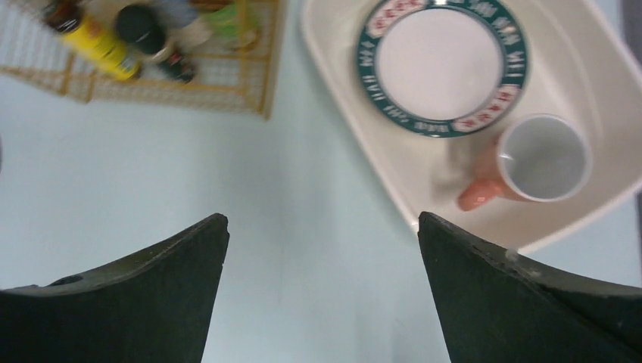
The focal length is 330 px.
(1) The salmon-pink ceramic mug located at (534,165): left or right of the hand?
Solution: Looks like right.
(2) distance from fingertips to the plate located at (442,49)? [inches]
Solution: That's about 13.6 inches.
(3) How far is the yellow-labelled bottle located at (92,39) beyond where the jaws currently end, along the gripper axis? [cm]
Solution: Roughly 22.7 centimetres ahead of the tips.
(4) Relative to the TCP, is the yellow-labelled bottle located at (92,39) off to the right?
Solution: no
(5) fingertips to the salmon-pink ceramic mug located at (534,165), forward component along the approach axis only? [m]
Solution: About 0.152 metres along the axis.
